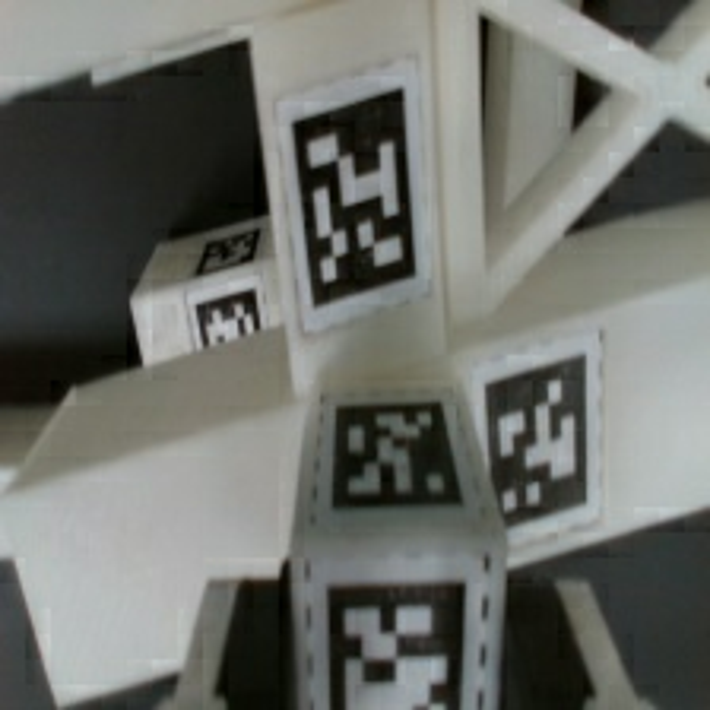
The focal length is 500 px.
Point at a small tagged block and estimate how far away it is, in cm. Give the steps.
Location: (397, 572)
Opposite edges: (296, 549), (502, 549)
Size in the image = 502 − 296 = 206 px
Actual size ≈ 2.8 cm
Depth = focal length × actual size ÷ size in the image = 500 × 2.8 ÷ 206 = 6.8 cm
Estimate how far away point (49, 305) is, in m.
0.20
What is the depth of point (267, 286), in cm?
17.9
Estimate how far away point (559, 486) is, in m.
0.12
